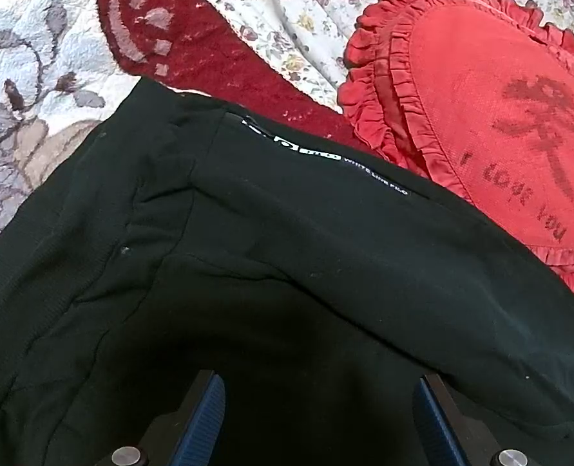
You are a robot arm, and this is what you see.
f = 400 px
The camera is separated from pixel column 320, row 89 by 41.3 centimeters.
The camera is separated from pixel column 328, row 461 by 15.7 centimeters.
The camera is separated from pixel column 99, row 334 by 15.3 centimeters.
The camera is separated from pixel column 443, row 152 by 33.3 centimeters.
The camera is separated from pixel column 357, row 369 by 18.7 centimeters.
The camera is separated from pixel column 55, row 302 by 14.8 centimeters.
